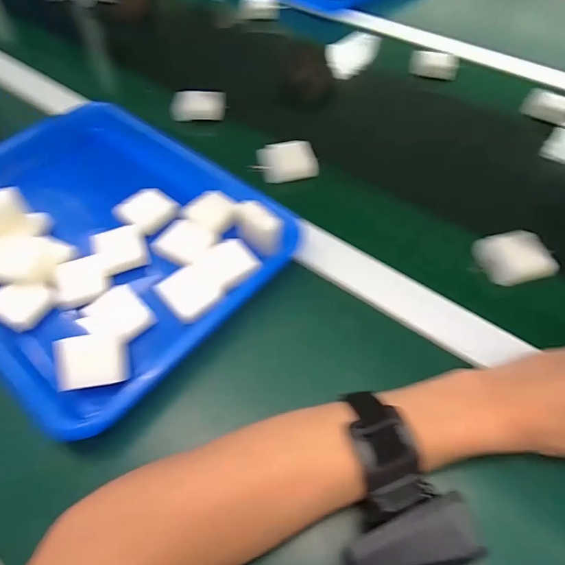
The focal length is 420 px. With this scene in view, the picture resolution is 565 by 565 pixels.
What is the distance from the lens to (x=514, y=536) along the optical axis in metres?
0.485

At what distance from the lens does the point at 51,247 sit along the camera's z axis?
362mm

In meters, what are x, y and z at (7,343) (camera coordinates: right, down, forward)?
(-0.212, 0.047, 0.324)

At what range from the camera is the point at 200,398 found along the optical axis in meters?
0.339

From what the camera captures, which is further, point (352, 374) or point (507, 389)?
point (352, 374)

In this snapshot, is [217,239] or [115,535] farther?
[217,239]

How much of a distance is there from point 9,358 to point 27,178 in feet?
0.819

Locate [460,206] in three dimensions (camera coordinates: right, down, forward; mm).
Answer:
(250, -107, 589)

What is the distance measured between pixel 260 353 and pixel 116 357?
0.111 m

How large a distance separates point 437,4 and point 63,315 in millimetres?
862

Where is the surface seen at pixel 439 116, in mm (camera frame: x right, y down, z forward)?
(217, -228, 578)

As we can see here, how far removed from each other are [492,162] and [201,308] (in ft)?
1.440

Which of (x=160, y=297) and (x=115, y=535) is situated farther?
(x=160, y=297)

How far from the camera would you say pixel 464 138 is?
22.29 inches

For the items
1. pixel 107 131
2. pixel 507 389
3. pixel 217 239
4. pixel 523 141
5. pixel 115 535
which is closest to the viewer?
pixel 115 535

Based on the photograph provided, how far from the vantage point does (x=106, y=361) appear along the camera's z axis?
12.09 inches

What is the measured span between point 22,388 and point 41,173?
11.27 inches

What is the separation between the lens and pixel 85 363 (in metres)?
0.303

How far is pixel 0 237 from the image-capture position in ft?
1.201

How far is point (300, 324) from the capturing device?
351 millimetres

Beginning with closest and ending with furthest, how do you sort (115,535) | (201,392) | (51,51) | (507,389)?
(115,535)
(507,389)
(201,392)
(51,51)

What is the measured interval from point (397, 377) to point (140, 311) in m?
0.211

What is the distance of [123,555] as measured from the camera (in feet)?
0.642
